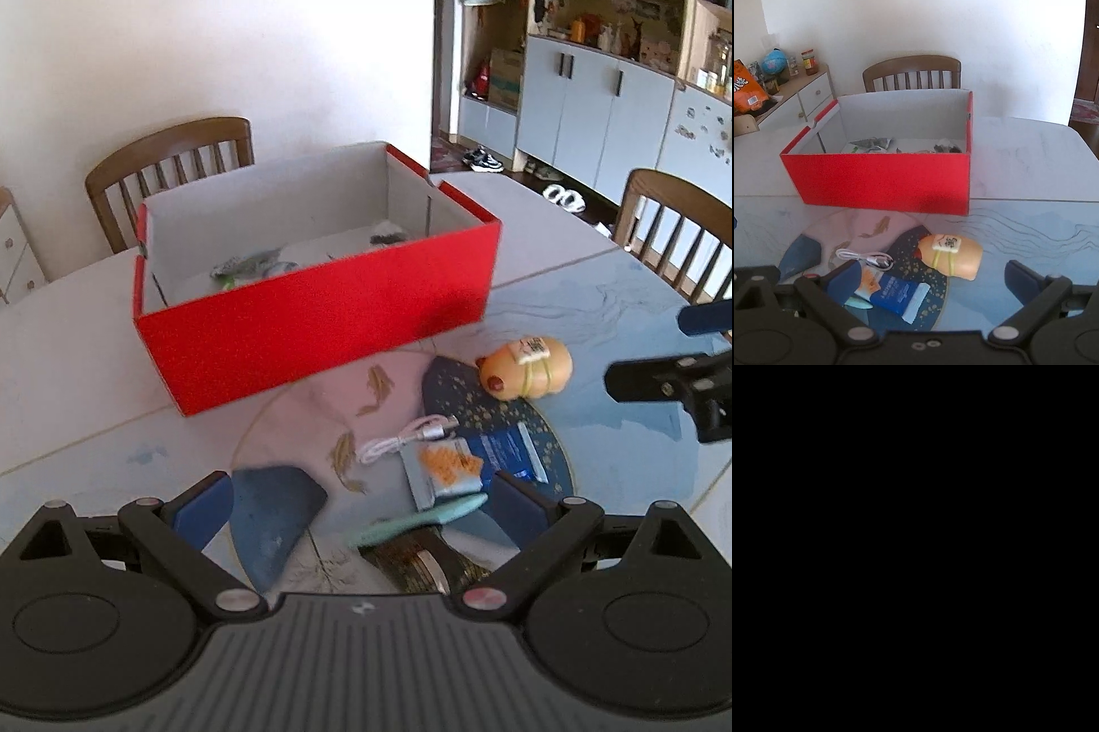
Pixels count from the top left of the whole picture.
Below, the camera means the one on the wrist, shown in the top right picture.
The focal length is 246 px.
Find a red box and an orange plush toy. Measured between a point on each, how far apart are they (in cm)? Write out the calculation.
Red box: pixel (887, 181), depth ≈ 31.6 cm
Orange plush toy: pixel (956, 255), depth ≈ 25.7 cm
Offset across the image ≈ 12.0 cm
Depth offset = 31.6 - 25.7 = 5.9 cm
Distance = √(offset across the image² + depth offset²) = √(12.0² + 5.9²) = 13.4 cm
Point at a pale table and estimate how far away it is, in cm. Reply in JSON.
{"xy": [1039, 165], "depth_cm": 42.0}
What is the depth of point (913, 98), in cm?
43.4
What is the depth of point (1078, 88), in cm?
234.2
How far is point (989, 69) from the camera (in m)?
1.027
